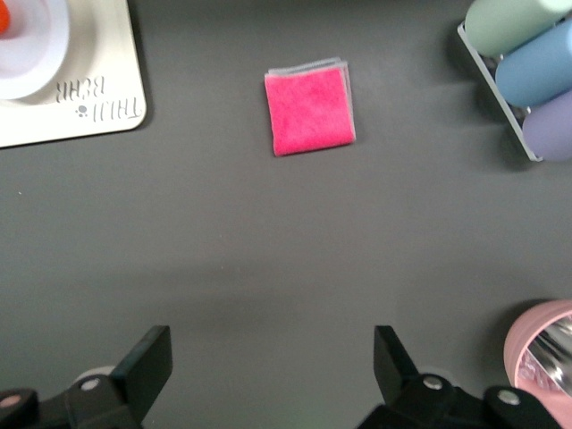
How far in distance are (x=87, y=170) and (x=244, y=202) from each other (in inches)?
10.29

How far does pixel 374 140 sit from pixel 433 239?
18.0 cm

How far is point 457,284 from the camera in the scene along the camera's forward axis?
0.553 m

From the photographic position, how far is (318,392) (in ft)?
1.969

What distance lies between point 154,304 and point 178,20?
45.4 centimetres

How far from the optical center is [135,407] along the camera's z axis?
0.115m

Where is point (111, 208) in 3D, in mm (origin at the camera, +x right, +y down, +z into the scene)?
(-291, -11, 565)

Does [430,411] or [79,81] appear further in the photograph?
[79,81]

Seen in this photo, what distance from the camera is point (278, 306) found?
1.893 ft

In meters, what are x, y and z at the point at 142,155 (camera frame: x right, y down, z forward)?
(-0.232, -0.096, 0.546)

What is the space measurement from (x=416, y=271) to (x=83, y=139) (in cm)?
57.1

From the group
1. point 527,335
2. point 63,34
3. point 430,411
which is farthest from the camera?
point 63,34

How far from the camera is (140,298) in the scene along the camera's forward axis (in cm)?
58.9

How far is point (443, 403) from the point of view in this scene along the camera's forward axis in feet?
0.311

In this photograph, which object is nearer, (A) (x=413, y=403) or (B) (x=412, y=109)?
(A) (x=413, y=403)

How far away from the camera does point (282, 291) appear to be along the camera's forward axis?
22.52 inches

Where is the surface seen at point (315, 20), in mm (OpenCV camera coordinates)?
(39, -284, 498)

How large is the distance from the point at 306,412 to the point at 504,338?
0.359 meters

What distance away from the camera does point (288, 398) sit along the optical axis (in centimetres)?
60.5

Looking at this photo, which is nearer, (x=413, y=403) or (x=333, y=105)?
(x=413, y=403)

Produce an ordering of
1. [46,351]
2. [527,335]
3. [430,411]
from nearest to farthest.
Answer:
[430,411] < [527,335] < [46,351]

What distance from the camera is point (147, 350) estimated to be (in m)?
0.127

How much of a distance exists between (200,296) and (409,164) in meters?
0.399
